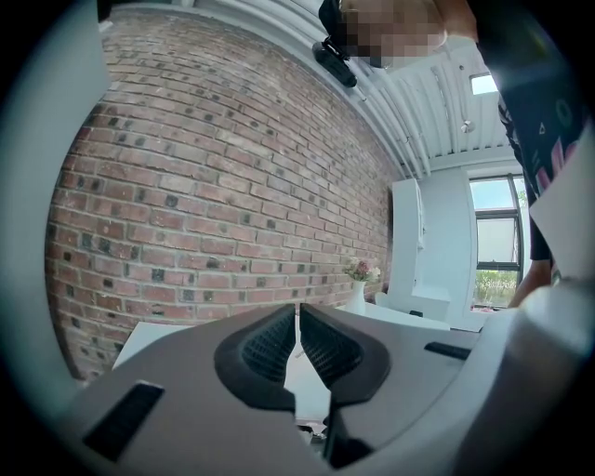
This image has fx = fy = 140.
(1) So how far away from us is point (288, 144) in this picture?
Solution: approx. 65.0 cm
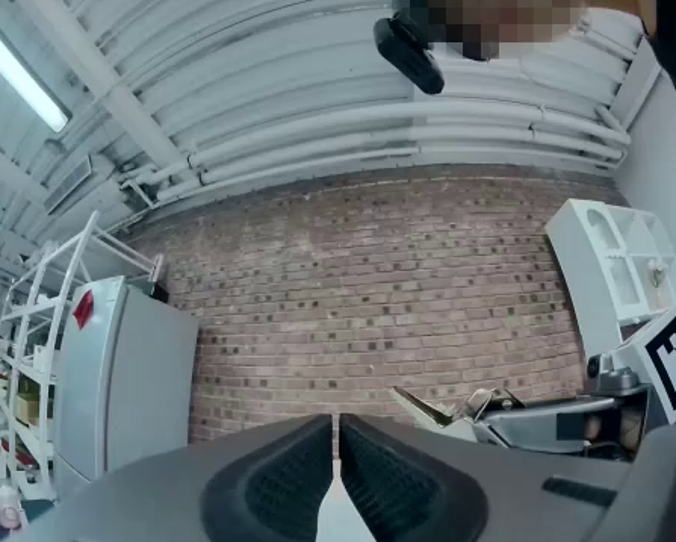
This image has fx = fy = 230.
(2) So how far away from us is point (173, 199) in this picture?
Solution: approx. 174.0 cm
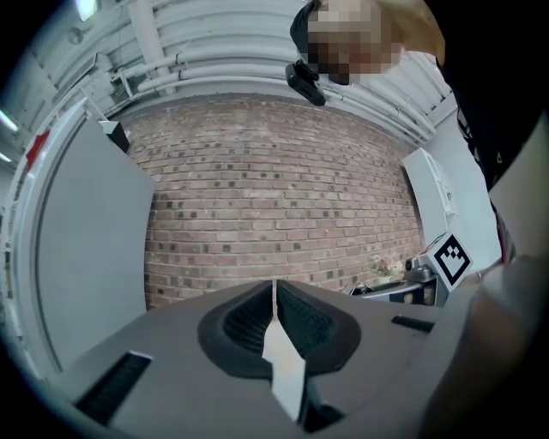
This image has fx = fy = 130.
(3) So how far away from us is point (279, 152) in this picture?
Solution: approx. 86.1 cm
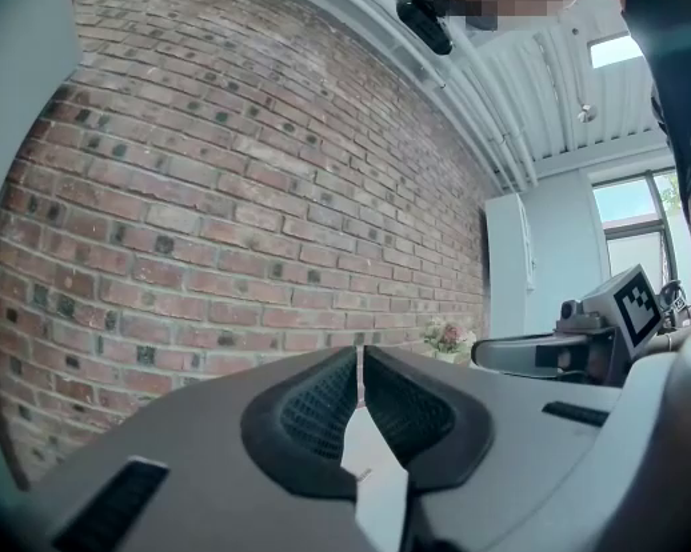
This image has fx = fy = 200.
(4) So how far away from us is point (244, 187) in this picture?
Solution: approx. 46.2 cm
